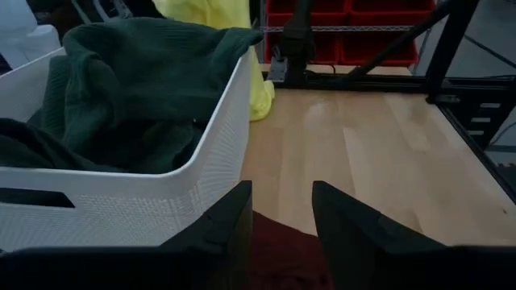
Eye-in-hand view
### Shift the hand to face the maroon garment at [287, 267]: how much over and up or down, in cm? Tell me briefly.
The move is 2.4 cm right and 20.2 cm down.

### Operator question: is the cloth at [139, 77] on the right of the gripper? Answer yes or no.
no

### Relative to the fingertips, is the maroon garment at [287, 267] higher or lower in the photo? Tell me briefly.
The maroon garment at [287, 267] is lower in the photo.

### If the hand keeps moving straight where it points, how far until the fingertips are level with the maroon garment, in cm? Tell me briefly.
The maroon garment is 16.3 cm ahead.

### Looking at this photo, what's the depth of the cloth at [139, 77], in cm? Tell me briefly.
I'd estimate 33.3 cm.

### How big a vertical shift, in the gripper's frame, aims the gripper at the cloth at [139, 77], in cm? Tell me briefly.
You need 2.6 cm up.

